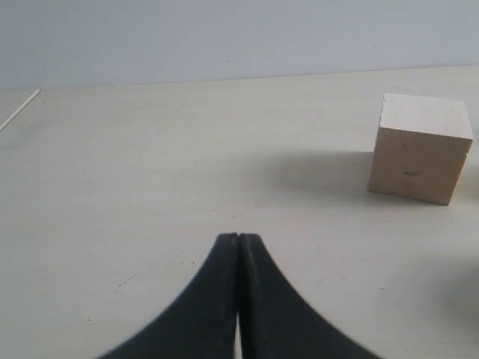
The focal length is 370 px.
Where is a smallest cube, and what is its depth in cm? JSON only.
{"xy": [424, 137], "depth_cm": 33.8}
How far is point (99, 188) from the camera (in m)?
0.419
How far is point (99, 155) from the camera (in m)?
0.473
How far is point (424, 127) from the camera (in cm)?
34.2
